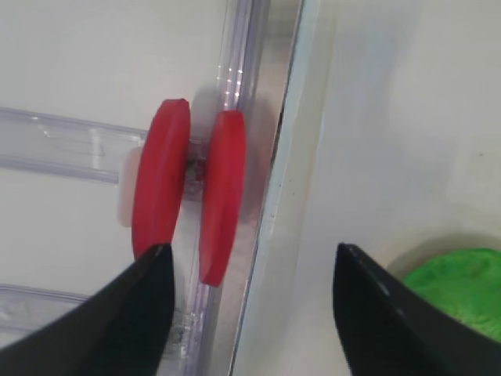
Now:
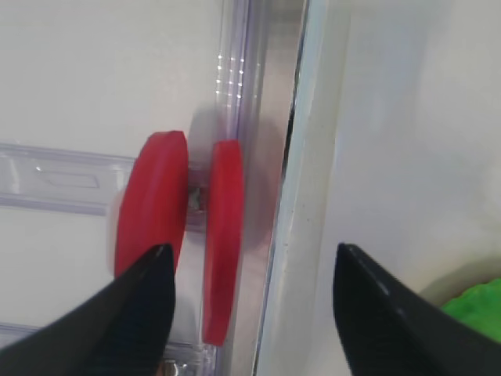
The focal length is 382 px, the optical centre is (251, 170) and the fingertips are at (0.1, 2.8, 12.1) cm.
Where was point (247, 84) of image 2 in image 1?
[246, 69]
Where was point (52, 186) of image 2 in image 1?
[58, 152]
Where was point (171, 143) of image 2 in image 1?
[180, 111]
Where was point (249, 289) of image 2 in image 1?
[238, 256]
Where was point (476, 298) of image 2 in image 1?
[437, 267]
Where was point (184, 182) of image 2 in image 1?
[185, 153]
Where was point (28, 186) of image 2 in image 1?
[35, 150]
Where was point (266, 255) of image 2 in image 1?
[255, 224]
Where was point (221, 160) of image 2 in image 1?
[224, 129]
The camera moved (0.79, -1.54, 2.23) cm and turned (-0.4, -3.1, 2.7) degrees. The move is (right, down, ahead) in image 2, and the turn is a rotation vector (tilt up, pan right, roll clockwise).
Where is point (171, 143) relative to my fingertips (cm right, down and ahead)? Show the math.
Same point in image 1: (180, 111)
Lens distortion: small
With the camera's turn undone = (180, 111) rotated by (0.4, 3.1, -2.7) degrees = (198, 112)
Shift in y = 112 - 143 = -31 px
Pixels from centre = 112 - 170 = -58 px
Depth = (focal length * move down - pixels from centre * move ahead) / shift = (382 * (-1.54) - (-58) * 2.23) / (-31) = (-588.28 - (-129.34)) / (-31) = -458.94 / (-31) = 14.8 cm
Right of the camera = (x - centre x) * depth / focal length = (171 - 251) * 14.8 / 382 = -3.1 cm
Down from the camera = (y - centre y) * depth / focal length = (143 - 170) * 14.8 / 382 = -1.0 cm
Offset = (right, down, depth) - fingertips = (-3.1, -1.0, 14.8) - (0.1, 2.8, 12.1) = (-3.2, -3.8, 2.7) cm
Between the fingers? no
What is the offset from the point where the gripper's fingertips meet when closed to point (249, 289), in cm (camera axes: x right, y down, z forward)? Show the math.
Same point in image 1: (238, 256)
Lens distortion: small
With the camera's turn undone = (238, 256) rotated by (0.4, 3.1, -2.7) degrees = (263, 253)
Shift in y = 253 - 289 = -36 px
Pixels from centre = 253 - 170 = 83 px
Depth = (focal length * move down - pixels from centre * move ahead) / shift = (382 * (-1.54) - 83 * 2.23) / (-36) = (-588.28 - 185.09) / (-36) = -773.37 / (-36) = 21.5 cm
Right of the camera = (x - centre x) * depth / focal length = (249 - 251) * 21.5 / 382 = -0.1 cm
Down from the camera = (y - centre y) * depth / focal length = (289 - 170) * 21.5 / 382 = 6.7 cm
Offset = (right, down, depth) - fingertips = (-0.1, 6.7, 21.5) - (0.1, 2.8, 12.1) = (-0.2, 3.9, 9.4) cm
Between the fingers? no
